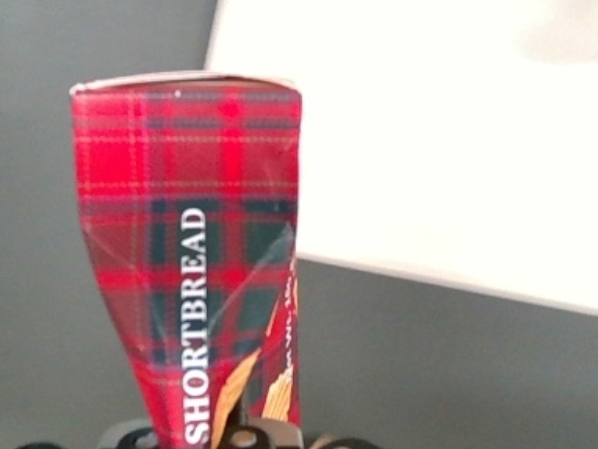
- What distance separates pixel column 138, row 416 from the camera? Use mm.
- Approximately 494 mm.
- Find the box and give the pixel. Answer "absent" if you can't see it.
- column 190, row 262
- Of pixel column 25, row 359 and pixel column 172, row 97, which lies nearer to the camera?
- Pixel column 172, row 97.
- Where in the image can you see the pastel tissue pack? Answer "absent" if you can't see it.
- absent
